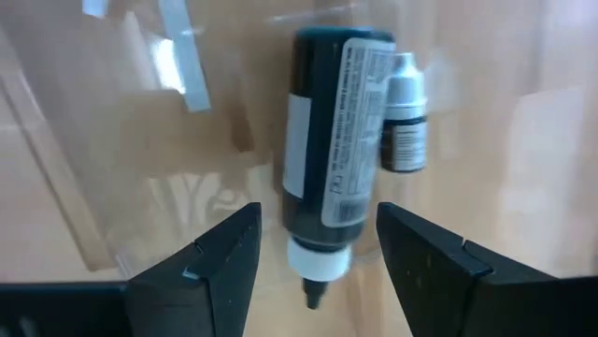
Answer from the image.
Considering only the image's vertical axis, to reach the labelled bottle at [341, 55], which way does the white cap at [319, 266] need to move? up
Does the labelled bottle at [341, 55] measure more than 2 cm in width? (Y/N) Y
